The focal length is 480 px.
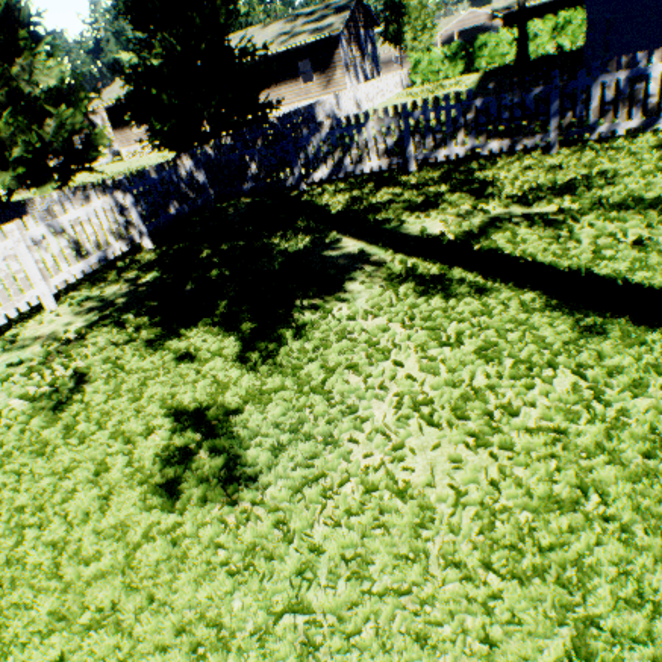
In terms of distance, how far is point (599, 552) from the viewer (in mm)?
2356

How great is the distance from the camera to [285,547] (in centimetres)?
269

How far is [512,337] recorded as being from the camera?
400 cm

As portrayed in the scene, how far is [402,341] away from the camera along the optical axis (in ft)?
14.5

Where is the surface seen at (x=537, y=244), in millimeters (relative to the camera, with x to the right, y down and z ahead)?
(2250, -953, 5505)

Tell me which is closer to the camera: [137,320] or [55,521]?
[55,521]

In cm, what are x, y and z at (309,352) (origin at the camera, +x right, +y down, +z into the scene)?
(-21, 20, 459)

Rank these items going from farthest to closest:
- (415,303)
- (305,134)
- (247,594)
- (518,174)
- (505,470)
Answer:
(305,134), (518,174), (415,303), (505,470), (247,594)

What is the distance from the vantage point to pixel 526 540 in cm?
249

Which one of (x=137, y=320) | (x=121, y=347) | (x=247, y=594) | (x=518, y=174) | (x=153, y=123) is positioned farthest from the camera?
(x=153, y=123)

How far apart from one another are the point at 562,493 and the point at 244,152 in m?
10.9

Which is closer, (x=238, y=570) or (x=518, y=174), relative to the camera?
(x=238, y=570)

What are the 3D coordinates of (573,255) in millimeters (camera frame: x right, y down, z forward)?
(2431, -767, 5075)

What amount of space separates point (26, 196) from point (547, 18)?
113ft

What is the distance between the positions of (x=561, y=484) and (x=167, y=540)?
229cm

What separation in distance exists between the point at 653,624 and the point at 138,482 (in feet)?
9.84

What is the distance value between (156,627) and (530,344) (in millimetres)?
3147

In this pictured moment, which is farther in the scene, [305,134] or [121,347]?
[305,134]

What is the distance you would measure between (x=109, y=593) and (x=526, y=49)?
106 ft

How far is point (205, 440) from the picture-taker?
3.66m

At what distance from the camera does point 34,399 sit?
490 centimetres

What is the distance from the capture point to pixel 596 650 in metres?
1.96

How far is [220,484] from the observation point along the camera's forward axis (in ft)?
10.8
